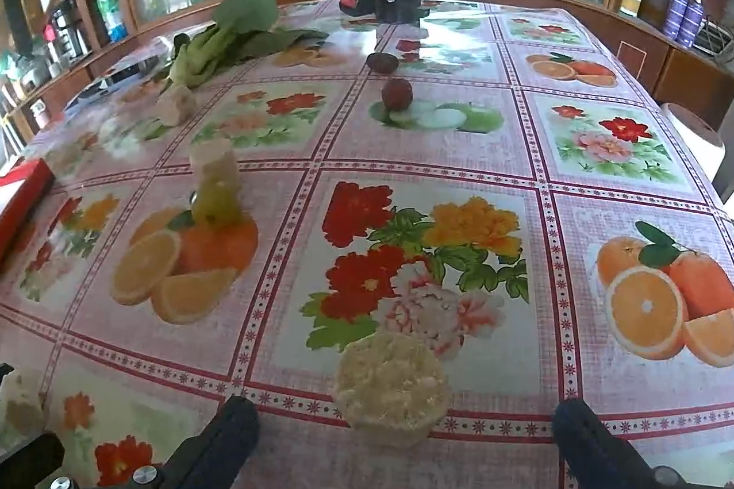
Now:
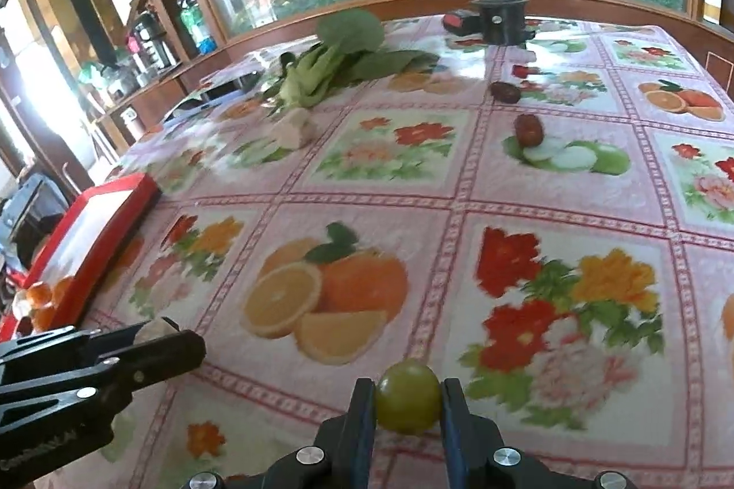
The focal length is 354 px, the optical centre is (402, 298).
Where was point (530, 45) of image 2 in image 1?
[423, 23]
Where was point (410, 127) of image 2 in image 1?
[284, 98]
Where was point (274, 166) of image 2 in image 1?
[153, 143]
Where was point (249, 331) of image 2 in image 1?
[115, 300]
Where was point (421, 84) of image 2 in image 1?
[304, 59]
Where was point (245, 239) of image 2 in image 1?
[119, 214]
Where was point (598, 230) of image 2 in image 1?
[458, 181]
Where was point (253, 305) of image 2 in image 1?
[120, 274]
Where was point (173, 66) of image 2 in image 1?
[84, 54]
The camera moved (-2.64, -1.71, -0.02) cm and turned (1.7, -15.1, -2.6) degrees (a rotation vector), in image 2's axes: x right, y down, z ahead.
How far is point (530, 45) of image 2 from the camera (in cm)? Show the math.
In image 1: (423, 23)
Lens distortion: too large to triangulate
Depth by eye ≈ 32.6 cm
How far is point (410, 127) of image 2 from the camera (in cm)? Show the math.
In image 1: (284, 98)
Lens distortion: too large to triangulate
Depth by eye ≈ 24.5 cm
